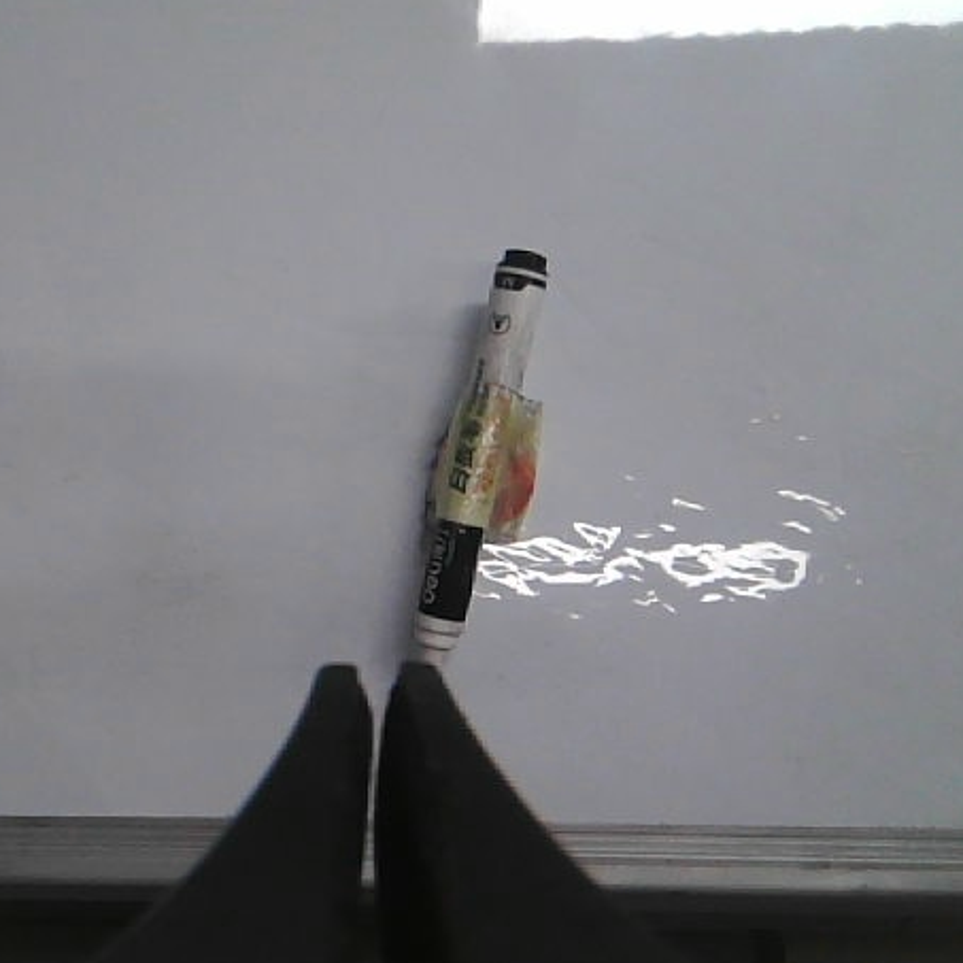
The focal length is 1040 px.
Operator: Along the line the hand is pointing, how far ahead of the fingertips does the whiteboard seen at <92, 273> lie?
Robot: 22.5 cm
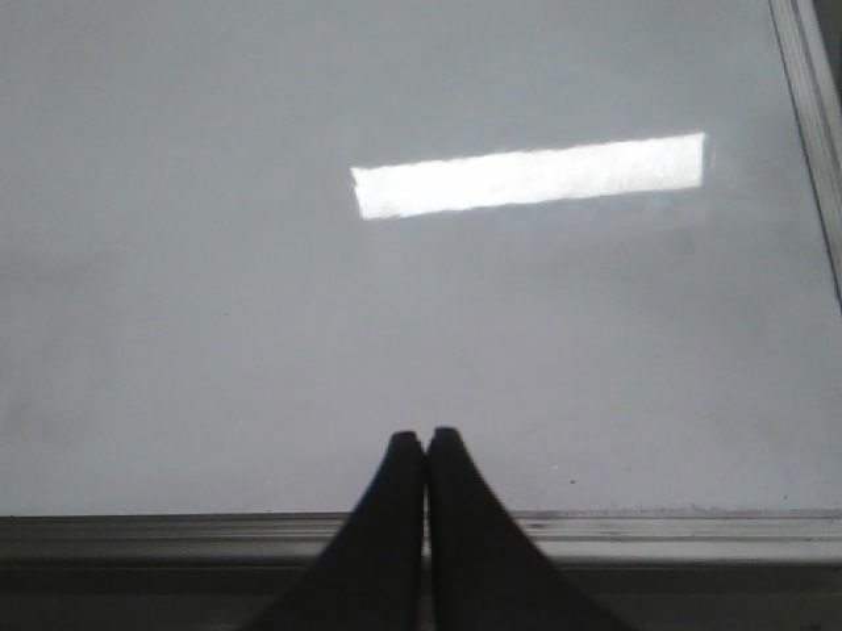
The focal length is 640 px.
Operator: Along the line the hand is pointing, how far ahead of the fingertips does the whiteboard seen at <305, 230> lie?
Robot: 20.7 cm
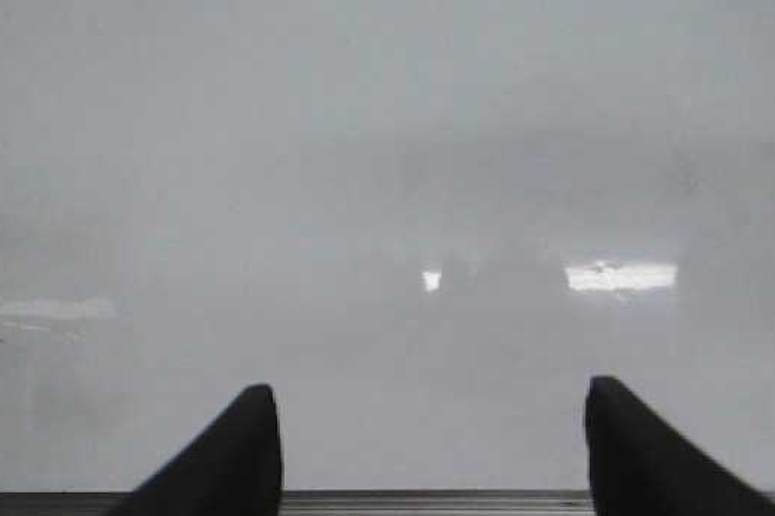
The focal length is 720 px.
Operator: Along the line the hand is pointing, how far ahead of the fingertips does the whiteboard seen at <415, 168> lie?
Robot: 20.2 cm
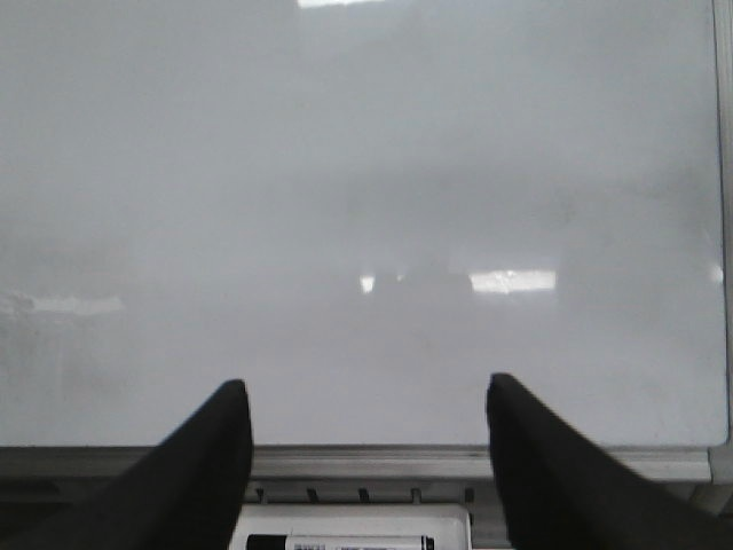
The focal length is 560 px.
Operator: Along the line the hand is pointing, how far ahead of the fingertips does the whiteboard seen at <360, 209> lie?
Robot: 20.3 cm
